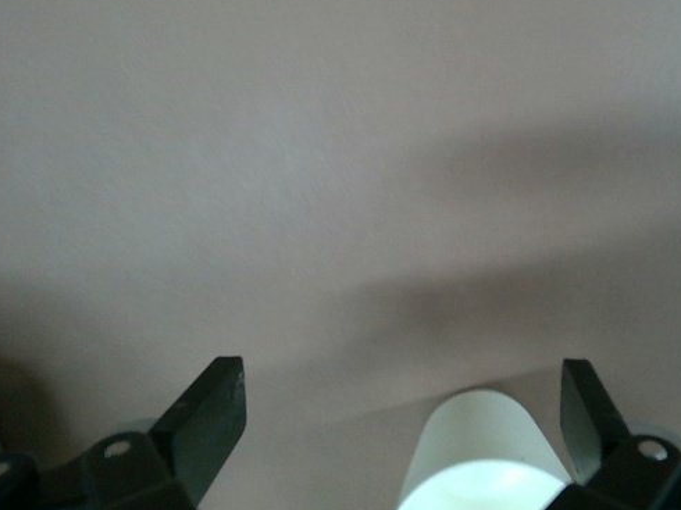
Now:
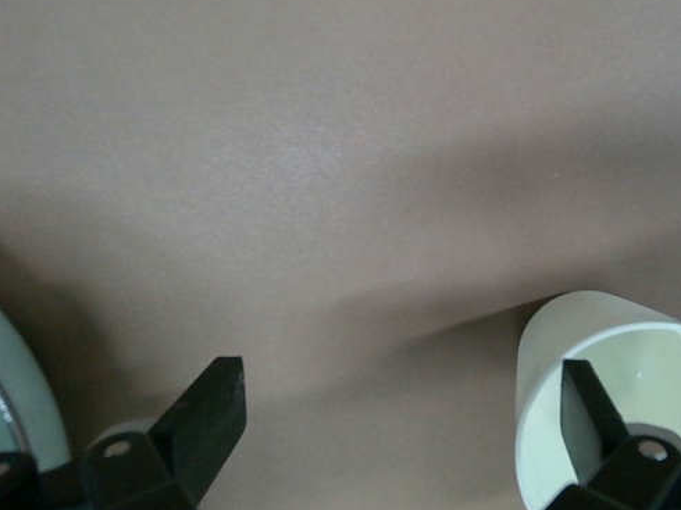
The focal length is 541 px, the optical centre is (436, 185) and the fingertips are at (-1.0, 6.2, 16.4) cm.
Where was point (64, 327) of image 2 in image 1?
[20, 401]
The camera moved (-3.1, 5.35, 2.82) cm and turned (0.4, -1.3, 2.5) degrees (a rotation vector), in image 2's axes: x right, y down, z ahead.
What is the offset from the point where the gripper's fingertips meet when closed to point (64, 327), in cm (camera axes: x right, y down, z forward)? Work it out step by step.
In image 1: (20, 401)
Lens distortion: small
Corrected for the turn = (20, 401) rotated by (-0.4, 1.3, -2.5) degrees = (48, 419)
Disparity in y = 419 - 327 = 92 px
Pixels from centre = 419 - 185 = 234 px
Depth = (focal length * move down - pixels from centre * move ahead) / disparity = (541 * 5.35 - 234 * 2.82) / 92 = (2894.35 - 659.88) / 92 = 2234.47 / 92 = 24.3 cm
Right of the camera: about -17.0 cm
Down from the camera: about 6.4 cm
Offset = (right, down, depth) - fingertips = (-17.0, 6.4, 24.3) - (-1.0, 6.2, 16.4) = (-16.0, 0.2, 7.9) cm
Between the fingers? no
